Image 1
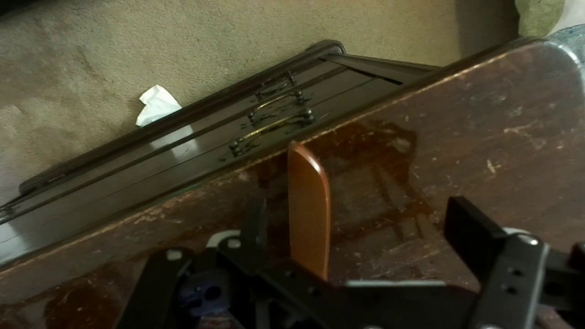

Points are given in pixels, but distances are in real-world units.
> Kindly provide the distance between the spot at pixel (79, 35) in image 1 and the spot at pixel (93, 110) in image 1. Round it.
19 cm
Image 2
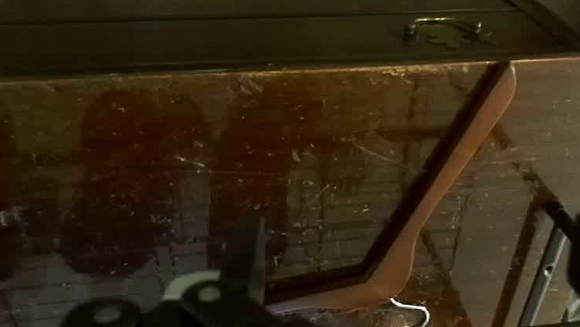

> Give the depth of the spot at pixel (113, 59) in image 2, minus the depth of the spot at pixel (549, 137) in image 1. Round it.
27 cm
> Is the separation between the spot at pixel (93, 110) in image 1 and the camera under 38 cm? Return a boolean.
false
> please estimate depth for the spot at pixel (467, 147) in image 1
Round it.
18 cm
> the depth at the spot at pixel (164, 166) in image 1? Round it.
36 cm
